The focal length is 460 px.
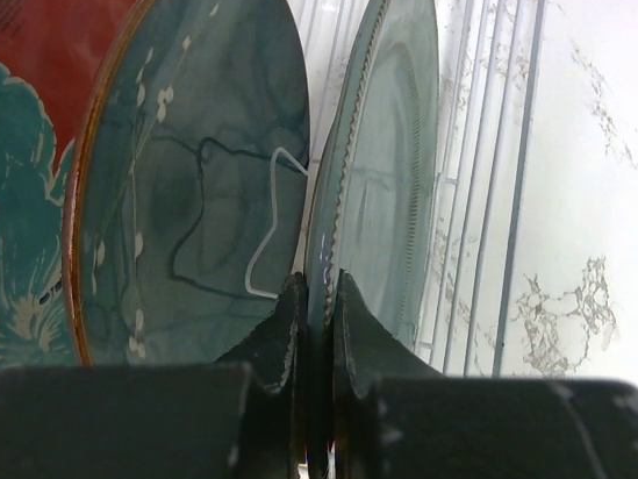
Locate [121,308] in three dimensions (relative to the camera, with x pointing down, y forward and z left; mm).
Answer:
(24, 159, 68)

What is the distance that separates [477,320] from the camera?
0.315m

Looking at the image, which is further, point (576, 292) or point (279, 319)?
point (576, 292)

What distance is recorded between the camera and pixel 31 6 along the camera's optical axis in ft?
0.540

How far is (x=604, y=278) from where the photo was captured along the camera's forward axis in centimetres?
30.9

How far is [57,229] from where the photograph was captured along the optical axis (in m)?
0.208

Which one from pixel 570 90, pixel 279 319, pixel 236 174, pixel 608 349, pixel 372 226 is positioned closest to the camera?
pixel 279 319

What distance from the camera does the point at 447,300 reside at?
318 mm

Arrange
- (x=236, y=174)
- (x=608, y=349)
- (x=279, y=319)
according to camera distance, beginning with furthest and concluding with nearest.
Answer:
(x=608, y=349) → (x=236, y=174) → (x=279, y=319)

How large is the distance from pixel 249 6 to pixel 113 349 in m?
0.149

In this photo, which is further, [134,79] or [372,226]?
[372,226]

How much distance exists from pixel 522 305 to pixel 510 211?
0.219 feet

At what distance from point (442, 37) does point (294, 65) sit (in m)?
0.154

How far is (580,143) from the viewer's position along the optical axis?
32.2cm

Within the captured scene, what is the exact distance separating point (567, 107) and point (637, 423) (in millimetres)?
353

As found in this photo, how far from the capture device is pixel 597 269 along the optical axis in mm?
310

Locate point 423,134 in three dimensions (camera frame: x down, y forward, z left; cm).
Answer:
(-5.6, 24.1, -5.6)

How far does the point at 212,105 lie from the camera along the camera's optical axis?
20.0cm

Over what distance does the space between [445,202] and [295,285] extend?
0.735 ft

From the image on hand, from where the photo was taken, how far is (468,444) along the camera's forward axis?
3.1 cm

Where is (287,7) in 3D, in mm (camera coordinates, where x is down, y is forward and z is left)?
(-117, 227, 16)

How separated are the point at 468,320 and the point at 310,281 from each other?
9.26 inches

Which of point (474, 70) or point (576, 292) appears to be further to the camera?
point (474, 70)
